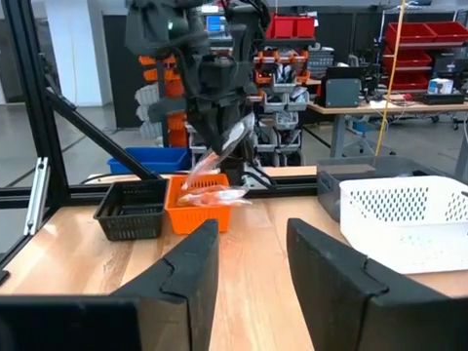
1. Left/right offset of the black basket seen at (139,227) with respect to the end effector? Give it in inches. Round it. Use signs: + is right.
-6
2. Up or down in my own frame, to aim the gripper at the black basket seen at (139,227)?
down
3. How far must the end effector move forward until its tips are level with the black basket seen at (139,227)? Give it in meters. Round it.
0.35
